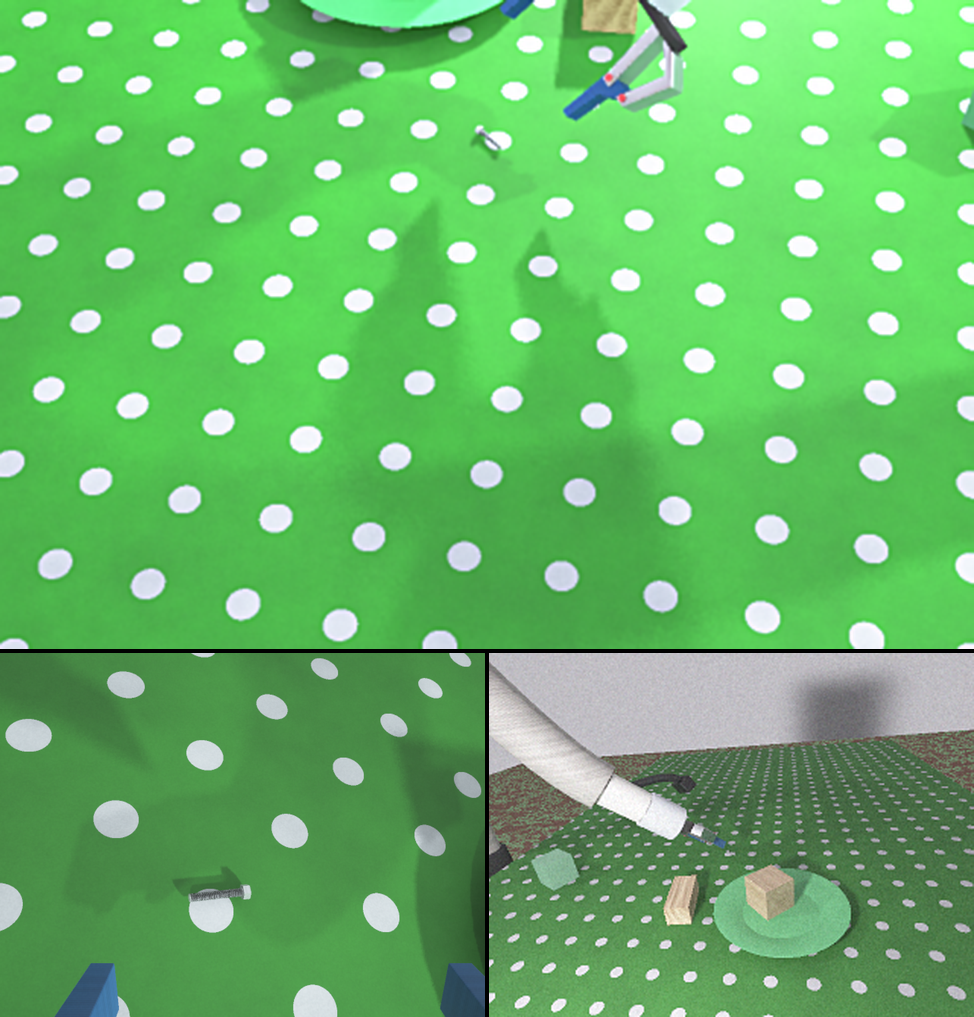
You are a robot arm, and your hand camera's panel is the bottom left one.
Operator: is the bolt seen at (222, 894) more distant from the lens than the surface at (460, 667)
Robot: No.
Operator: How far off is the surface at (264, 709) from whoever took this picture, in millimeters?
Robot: 196 mm.
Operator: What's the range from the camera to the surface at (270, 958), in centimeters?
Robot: 14.1 cm.
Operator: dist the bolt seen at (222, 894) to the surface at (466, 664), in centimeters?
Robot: 22.6 cm.
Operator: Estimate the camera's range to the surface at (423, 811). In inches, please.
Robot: 7.6 in.
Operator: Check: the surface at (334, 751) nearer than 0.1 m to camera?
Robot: No.
